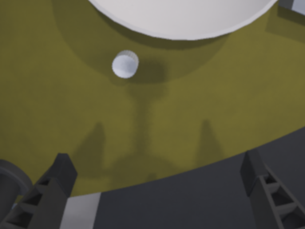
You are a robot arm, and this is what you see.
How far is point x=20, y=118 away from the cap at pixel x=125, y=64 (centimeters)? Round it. About 18 centimeters.
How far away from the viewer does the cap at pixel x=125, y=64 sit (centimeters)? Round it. About 18 centimeters.
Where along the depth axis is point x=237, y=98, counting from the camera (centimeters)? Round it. About 21 centimeters.
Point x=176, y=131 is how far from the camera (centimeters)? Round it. About 24 centimeters.
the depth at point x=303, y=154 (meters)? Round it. About 1.44 meters.
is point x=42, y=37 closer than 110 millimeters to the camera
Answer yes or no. No.
